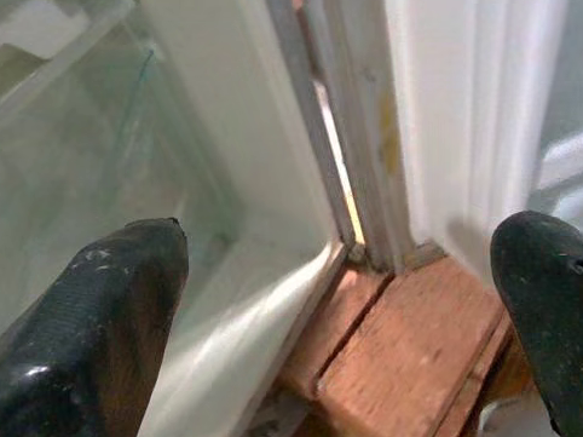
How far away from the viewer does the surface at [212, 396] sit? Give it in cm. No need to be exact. 37 cm
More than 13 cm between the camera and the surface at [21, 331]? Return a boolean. False
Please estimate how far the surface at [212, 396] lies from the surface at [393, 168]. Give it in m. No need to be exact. 0.22 m
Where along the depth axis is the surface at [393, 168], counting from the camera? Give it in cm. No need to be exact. 31 cm
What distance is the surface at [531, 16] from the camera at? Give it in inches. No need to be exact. 6 in
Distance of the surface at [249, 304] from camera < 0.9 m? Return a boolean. True
